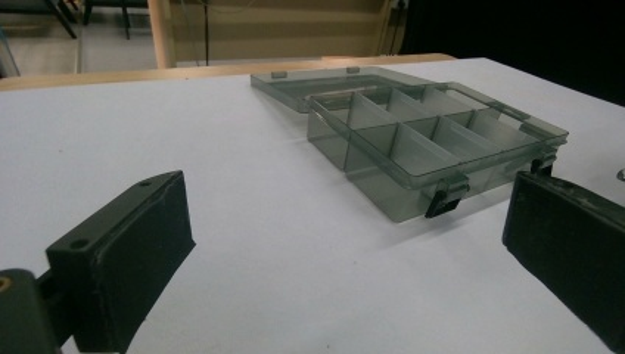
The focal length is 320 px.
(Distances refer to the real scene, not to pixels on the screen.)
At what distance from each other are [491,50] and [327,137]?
3.931ft

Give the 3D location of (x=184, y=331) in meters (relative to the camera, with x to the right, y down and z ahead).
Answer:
(-0.058, 0.071, 0.145)

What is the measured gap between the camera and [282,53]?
5.500 ft

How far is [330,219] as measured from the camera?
217 mm

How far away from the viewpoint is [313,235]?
0.664 ft

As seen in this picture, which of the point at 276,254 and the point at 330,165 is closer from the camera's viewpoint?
the point at 276,254

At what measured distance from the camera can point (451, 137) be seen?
27.0 centimetres

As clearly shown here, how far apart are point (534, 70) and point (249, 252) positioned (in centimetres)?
121.6

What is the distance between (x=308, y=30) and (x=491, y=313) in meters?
1.710

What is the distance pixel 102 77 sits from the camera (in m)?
0.406

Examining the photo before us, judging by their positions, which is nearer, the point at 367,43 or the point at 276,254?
the point at 276,254

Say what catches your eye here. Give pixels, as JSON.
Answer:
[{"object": "box", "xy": [434, 139]}]

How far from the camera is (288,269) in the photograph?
0.180m

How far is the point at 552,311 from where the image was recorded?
0.176 metres

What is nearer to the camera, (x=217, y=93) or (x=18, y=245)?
(x=18, y=245)

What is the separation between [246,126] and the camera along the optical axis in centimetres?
30.8

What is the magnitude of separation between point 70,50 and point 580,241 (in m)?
3.127

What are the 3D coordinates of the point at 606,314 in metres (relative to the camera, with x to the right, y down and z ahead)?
(0.059, 0.028, 0.064)
